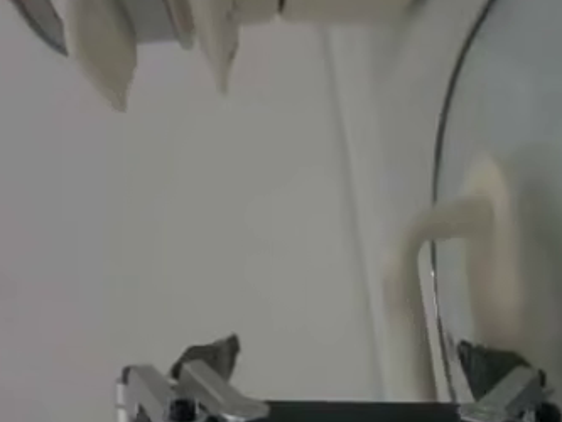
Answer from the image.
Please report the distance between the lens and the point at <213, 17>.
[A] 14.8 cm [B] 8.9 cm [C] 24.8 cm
C

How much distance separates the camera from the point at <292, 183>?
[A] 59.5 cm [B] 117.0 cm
A

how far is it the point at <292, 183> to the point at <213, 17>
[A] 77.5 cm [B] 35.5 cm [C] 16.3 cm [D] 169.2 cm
B

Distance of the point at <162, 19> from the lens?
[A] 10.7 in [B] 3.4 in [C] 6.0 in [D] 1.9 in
A

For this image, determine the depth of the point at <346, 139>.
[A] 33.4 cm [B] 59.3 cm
B

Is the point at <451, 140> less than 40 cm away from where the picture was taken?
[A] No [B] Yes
B

